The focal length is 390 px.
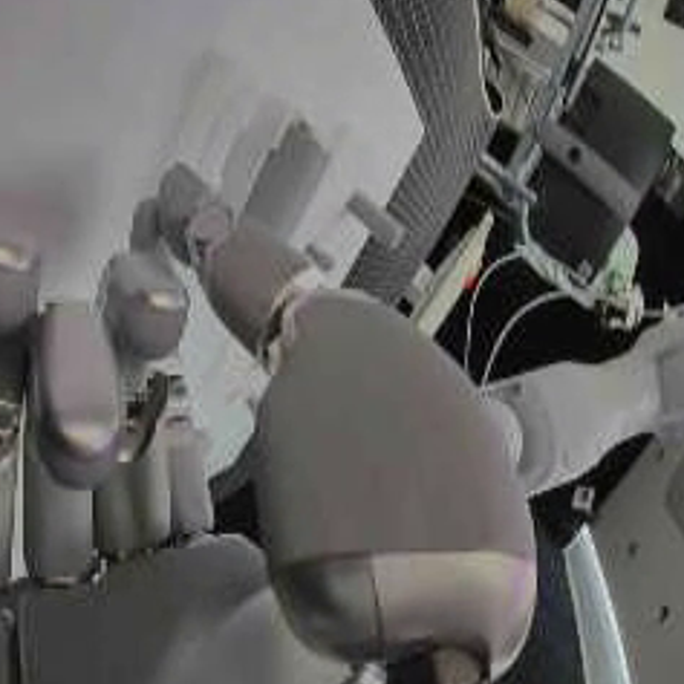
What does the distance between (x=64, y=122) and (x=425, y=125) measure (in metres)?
0.341

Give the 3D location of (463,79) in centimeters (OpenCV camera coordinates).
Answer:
(14.3, -21.9, 38.5)

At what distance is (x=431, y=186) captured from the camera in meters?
0.492

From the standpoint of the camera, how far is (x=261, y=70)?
14.6 centimetres

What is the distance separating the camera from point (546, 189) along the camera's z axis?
116.9cm

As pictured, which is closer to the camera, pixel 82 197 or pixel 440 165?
pixel 82 197

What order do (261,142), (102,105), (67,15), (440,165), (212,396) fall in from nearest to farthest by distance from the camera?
(67,15)
(102,105)
(261,142)
(212,396)
(440,165)

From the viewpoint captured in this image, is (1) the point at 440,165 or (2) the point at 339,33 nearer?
(2) the point at 339,33

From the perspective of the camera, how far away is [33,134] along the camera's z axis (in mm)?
82

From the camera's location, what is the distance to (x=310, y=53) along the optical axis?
0.165 metres

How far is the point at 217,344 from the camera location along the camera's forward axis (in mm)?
250

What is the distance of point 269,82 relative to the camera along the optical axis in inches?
6.09

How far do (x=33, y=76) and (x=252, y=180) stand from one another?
0.339ft

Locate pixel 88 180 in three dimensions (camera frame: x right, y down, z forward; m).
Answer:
(-0.084, -0.045, 0.107)

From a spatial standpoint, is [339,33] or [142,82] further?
[339,33]

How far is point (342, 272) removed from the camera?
0.372 metres

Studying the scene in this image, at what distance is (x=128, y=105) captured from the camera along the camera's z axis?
0.105m

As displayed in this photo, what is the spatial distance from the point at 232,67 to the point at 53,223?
8.4 centimetres

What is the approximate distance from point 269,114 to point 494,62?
1.293 metres

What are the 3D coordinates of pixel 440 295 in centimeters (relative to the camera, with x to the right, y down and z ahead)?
(34.6, -12.4, 136.9)

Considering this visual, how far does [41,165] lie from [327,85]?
148 mm

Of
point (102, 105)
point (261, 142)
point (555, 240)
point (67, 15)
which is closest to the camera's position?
point (67, 15)

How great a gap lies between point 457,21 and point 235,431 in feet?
1.261
